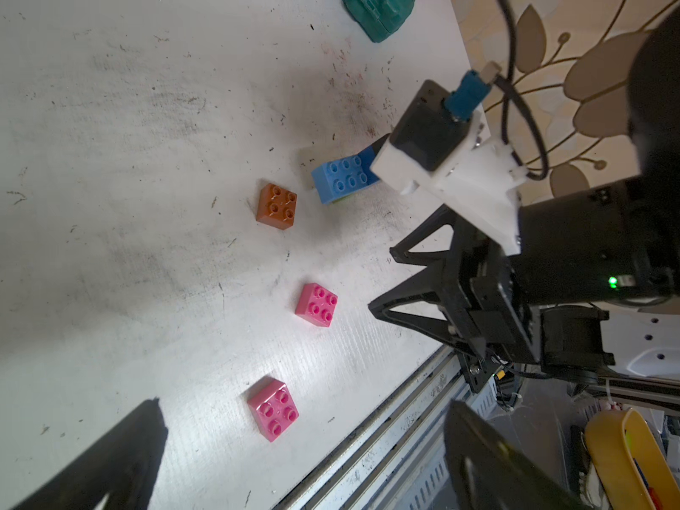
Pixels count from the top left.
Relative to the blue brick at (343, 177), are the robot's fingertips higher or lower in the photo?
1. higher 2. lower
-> 2
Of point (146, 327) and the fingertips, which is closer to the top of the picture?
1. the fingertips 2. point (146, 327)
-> 2
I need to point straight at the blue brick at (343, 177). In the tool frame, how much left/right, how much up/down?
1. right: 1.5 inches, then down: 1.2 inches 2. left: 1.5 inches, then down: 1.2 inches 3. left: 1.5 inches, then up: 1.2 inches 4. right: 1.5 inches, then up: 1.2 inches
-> 4
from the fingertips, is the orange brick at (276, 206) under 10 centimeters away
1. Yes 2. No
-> 2
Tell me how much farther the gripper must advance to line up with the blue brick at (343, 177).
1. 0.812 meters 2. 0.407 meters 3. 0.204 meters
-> 3
